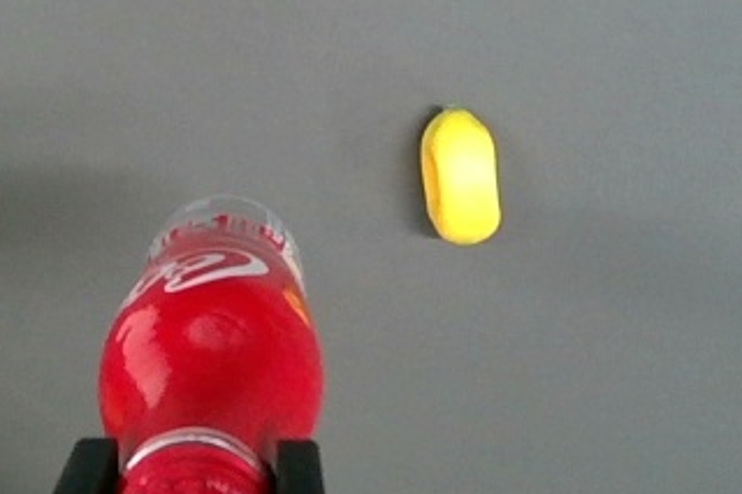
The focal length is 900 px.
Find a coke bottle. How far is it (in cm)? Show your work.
Position in the image: (212, 362)
Edge pixels: (105, 425), (314, 425)
Size in the image = 314 - 105 = 209 px
Actual size ≈ 4.2 cm
Depth = focal length * actual size / size in the image = 900 * 4.2 / 209 = 18.1 cm
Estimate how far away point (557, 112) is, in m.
0.56
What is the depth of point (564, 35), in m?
0.55
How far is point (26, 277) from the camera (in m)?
0.60
